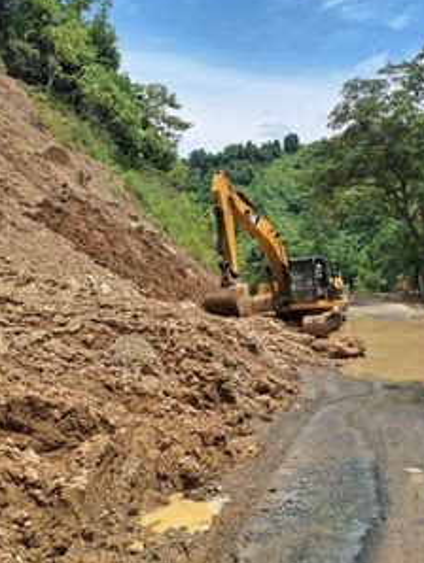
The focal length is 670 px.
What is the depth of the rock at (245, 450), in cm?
582.0
